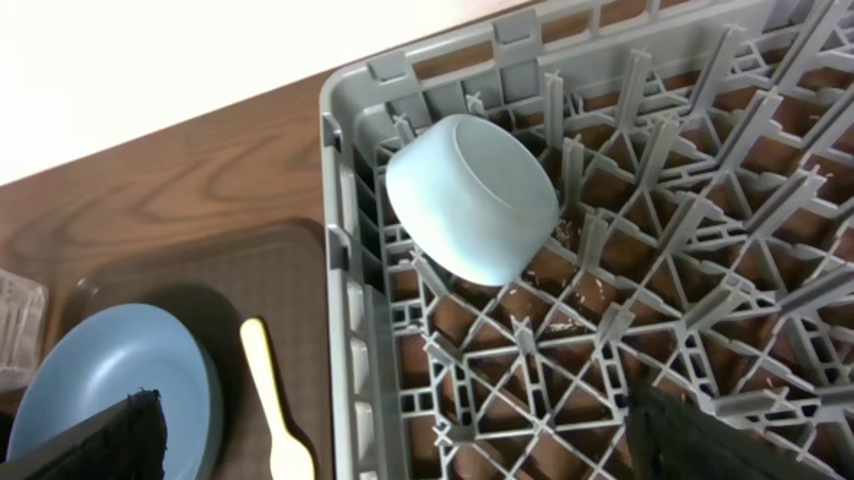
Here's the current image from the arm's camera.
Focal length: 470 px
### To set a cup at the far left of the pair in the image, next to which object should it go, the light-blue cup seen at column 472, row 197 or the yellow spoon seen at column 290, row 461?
the yellow spoon

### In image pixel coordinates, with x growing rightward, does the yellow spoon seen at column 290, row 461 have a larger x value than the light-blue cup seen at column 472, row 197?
no

